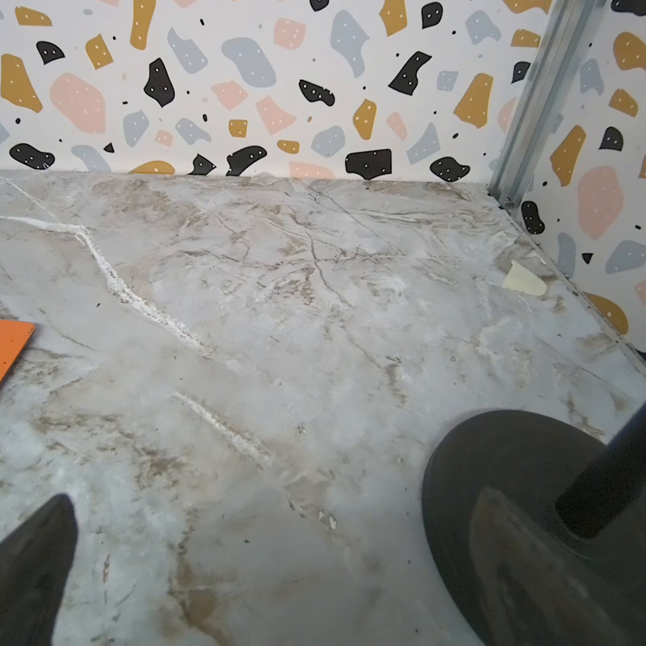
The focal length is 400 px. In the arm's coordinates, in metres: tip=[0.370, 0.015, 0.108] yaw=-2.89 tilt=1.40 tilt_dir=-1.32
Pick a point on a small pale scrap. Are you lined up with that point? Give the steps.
Small pale scrap: at (521, 282)
Where the gripper would land if lowered straight down: below the picture
Error right in the picture ≈ 0.209 m
Error up in the picture ≈ 0.217 m
Picture right, in the arm's axes = (cos(yaw), sin(yaw)) = (cos(-2.89), sin(-2.89)) = (-0.969, -0.249)
Picture up, in the arm's axes = (-sin(yaw), cos(yaw)) = (0.249, -0.969)
Move = error right · picture right + error up · picture up = 0.209 · (-0.969, -0.249) + 0.217 · (0.249, -0.969) = (-0.148, -0.262) m
Goal = tip + move = (0.370, 0.015) + (-0.148, -0.262) = (0.222, -0.247) m
Distance to move = √((-0.148)² + (-0.262)²) = 0.301 m
Lined up (within 0.02 m)? 0.301 ≥ 0.02, so no
